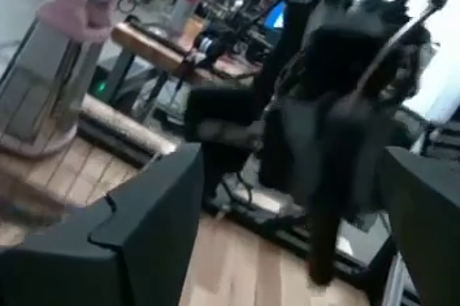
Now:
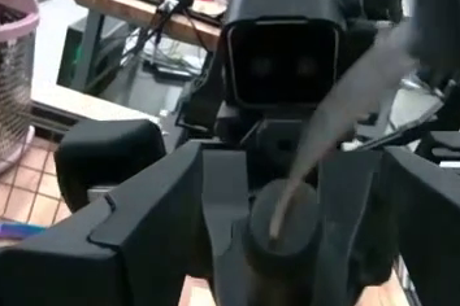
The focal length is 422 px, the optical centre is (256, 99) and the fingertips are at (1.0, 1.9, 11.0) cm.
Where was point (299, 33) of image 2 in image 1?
[359, 44]
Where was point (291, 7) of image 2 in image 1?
[358, 27]
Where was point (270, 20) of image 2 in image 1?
[344, 33]
